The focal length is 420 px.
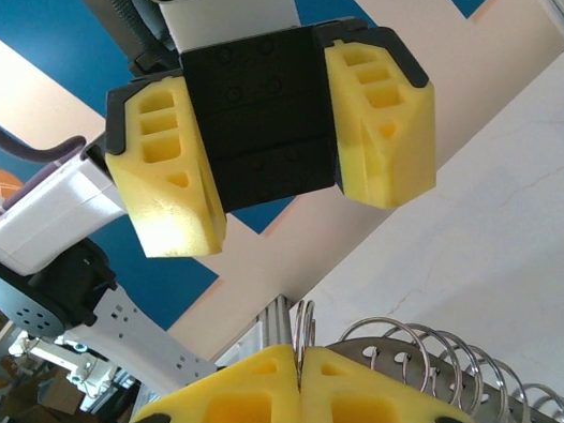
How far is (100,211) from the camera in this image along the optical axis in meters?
0.33

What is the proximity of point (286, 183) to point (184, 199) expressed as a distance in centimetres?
8.4

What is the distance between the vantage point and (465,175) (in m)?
0.64

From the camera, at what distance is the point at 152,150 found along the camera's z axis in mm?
122

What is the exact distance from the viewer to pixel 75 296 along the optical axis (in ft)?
1.42

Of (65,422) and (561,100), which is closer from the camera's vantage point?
(561,100)

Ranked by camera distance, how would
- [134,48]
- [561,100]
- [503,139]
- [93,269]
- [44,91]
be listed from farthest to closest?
[44,91]
[503,139]
[561,100]
[93,269]
[134,48]

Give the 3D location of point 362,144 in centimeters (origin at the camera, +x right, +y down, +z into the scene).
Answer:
(2.4, -2.0, 12.2)

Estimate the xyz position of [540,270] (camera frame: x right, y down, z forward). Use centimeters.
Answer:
(27.8, 6.3, 43.8)

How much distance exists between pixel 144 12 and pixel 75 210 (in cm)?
18.2

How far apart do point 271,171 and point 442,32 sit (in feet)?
2.08

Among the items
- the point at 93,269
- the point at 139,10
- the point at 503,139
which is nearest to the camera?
the point at 139,10

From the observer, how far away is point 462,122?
0.75 meters

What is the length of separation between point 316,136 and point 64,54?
0.64m

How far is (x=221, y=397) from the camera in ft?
0.23

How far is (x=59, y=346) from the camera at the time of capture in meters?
1.35

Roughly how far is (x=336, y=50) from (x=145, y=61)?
141 millimetres

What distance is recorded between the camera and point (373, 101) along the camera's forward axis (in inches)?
4.93

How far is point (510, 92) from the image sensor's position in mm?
730

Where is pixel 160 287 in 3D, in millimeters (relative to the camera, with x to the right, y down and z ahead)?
(-244, 153, 853)

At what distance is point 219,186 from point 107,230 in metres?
0.69

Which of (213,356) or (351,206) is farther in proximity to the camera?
(213,356)

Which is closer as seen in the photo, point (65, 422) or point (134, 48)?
point (134, 48)
